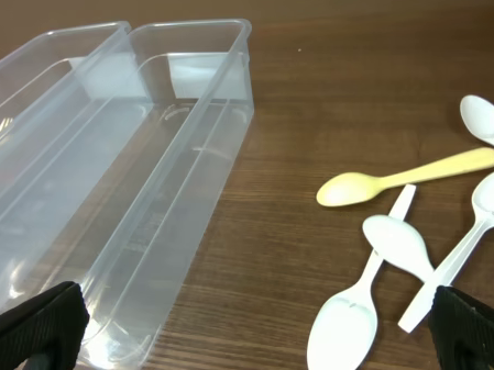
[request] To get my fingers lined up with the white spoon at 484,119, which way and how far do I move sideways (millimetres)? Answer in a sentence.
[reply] I'd say 207 millimetres right.
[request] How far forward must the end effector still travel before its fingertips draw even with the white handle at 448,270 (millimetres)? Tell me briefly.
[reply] The white handle at 448,270: 113 millimetres.
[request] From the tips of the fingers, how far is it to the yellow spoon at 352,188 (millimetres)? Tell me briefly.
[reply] About 209 millimetres from the yellow spoon at 352,188.
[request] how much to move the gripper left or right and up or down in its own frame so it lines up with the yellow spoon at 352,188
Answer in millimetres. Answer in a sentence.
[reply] It's 76 millimetres right and 61 millimetres down.
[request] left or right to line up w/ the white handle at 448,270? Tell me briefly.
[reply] The white handle at 448,270? right.
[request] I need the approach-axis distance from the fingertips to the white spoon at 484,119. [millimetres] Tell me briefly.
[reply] About 245 millimetres along the axis.
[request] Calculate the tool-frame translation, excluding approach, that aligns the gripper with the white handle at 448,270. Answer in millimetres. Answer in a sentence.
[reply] The gripper should go 124 millimetres right and 84 millimetres down.
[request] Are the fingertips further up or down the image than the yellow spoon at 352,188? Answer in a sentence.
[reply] In the image, the fingertips appear further down.
